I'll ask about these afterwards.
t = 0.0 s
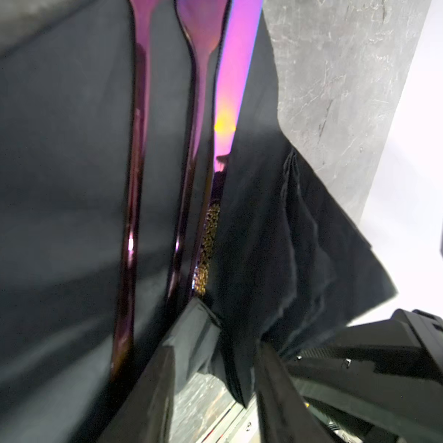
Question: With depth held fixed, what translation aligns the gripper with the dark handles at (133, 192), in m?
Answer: left 0.026 m, up 0.056 m

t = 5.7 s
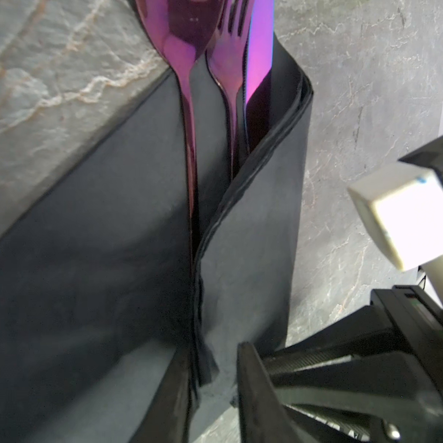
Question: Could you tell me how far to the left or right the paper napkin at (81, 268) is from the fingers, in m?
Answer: left 0.044 m

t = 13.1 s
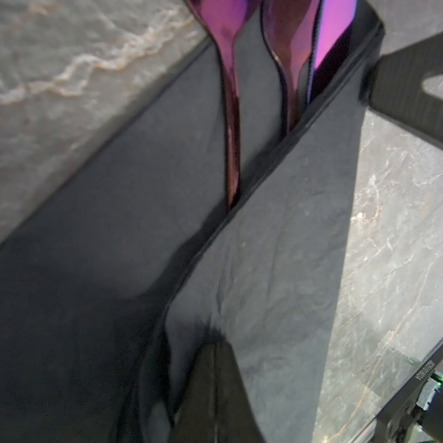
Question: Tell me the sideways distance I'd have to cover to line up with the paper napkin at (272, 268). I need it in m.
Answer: right 0.026 m

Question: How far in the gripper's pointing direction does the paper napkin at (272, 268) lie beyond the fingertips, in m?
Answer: about 0.018 m

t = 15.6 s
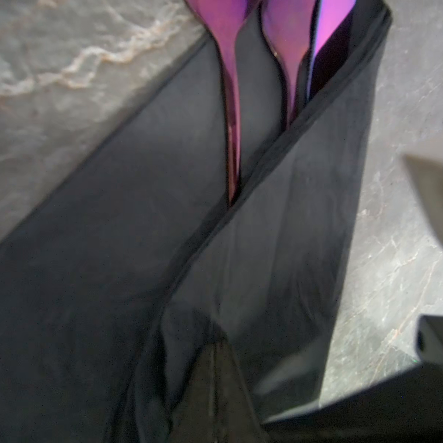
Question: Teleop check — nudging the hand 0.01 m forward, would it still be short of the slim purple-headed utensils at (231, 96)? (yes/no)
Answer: yes

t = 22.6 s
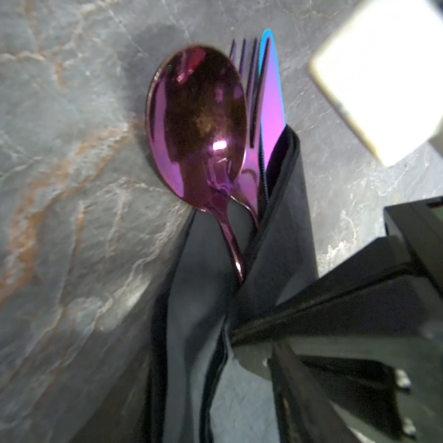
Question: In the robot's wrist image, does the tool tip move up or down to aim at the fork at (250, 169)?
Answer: up

